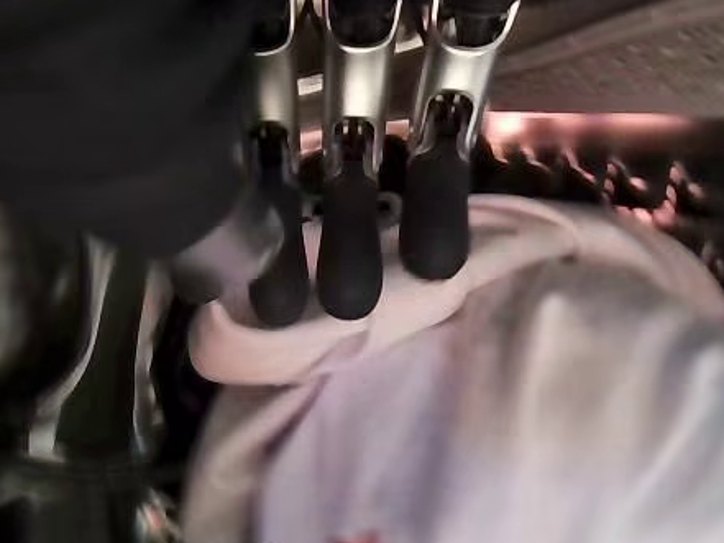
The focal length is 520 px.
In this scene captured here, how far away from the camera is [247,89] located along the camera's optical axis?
0.250 feet

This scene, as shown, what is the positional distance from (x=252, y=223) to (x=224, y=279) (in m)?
0.01

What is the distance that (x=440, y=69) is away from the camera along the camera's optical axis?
0.11m

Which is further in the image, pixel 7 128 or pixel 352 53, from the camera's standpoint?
pixel 352 53

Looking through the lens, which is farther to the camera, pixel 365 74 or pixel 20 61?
pixel 365 74

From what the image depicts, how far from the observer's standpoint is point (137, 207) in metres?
0.07

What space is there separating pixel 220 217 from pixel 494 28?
65 mm

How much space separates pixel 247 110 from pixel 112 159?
2.4 cm

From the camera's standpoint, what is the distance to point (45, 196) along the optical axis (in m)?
0.06

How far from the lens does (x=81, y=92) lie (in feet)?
0.16

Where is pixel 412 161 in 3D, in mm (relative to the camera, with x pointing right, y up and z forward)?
(11, 25, 122)

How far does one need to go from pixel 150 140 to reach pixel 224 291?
0.04 meters

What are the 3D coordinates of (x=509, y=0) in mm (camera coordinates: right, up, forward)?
(23, 42, 86)

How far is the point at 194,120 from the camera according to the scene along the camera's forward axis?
6.2cm

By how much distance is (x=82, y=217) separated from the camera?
0.214 ft

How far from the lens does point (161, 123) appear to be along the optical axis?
0.190 ft
